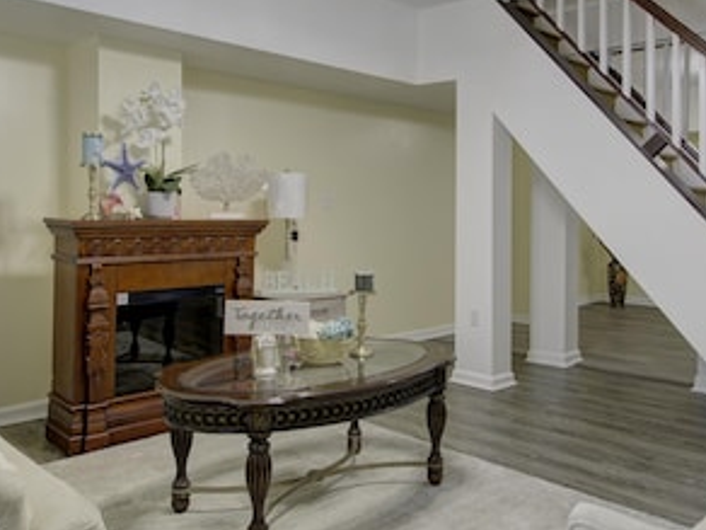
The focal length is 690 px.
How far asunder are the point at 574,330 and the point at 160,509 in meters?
3.72

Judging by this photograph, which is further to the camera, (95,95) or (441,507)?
(95,95)

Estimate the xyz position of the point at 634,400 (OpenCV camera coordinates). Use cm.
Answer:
(180, 85, 442)

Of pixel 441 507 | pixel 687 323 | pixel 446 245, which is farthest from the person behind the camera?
pixel 446 245

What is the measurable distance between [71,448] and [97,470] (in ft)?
1.07

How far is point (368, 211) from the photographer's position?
5.86m

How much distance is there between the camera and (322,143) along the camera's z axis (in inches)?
215

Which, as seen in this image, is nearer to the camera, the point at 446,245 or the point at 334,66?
the point at 334,66

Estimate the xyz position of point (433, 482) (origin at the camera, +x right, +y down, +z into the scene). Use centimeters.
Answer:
(35, 92, 302)

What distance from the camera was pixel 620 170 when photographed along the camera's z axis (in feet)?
12.8

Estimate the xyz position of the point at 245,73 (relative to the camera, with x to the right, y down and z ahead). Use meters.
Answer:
(-0.75, -1.34, 4.77)

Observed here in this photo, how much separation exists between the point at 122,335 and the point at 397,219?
9.87ft

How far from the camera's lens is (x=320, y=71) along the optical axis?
4.64 meters

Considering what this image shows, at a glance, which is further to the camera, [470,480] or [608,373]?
[608,373]

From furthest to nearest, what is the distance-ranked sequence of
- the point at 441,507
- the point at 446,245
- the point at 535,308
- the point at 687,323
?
the point at 446,245 > the point at 535,308 > the point at 687,323 > the point at 441,507

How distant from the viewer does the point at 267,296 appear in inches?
174

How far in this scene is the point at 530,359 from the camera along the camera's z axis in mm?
5561

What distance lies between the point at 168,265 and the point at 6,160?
1086mm

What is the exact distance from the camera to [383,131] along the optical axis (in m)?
5.98

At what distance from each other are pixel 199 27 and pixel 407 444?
8.18 ft

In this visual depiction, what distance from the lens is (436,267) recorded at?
6600 millimetres

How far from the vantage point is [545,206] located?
5.38 m

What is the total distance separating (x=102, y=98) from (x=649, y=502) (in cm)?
335
